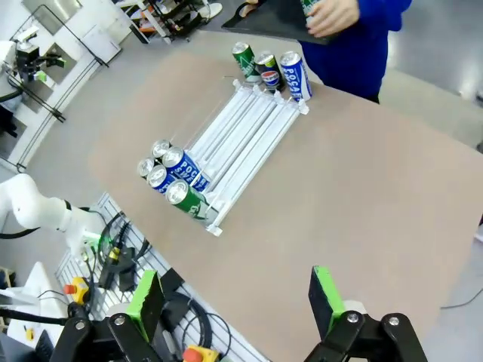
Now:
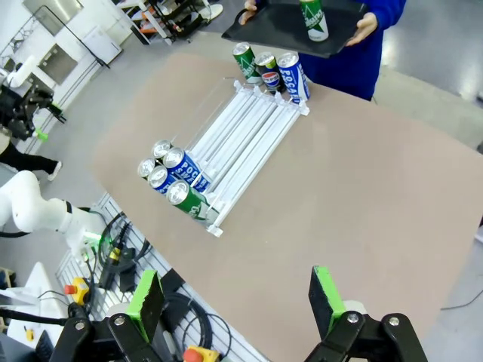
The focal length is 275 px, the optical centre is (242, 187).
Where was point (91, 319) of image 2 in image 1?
[91, 319]
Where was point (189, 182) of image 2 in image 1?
[188, 182]
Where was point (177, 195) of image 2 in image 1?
[177, 195]
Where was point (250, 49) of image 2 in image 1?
[249, 48]
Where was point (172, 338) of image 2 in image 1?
[172, 338]
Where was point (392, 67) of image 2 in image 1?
[394, 66]
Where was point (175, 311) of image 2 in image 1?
[174, 311]
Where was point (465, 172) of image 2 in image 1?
[465, 171]
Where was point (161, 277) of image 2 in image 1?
[161, 277]
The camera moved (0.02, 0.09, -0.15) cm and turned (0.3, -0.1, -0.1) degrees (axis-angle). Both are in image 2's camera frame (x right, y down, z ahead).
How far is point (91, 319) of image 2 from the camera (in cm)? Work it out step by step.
Same point in image 1: (91, 319)
Lens distortion: too large to triangulate
Depth by eye ≈ 80.4 cm
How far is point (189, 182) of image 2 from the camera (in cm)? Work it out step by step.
Same point in image 1: (188, 182)
Lens distortion: small
Corrected for the turn = (188, 182) rotated by (-0.3, 0.1, 0.1) degrees = (189, 183)
Disparity in y = 183 - 182 = 1 px, too small to triangulate
Depth by eye ≈ 60.1 cm
